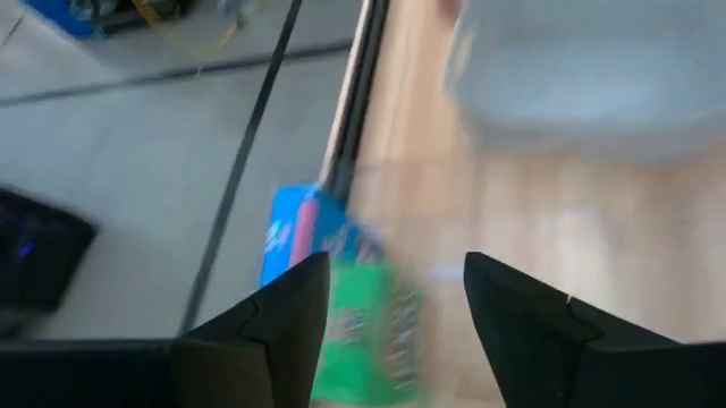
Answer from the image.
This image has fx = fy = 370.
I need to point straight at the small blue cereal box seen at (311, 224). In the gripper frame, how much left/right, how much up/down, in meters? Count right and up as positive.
(-0.043, -0.029)
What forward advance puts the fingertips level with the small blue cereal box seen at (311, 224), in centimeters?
10.6
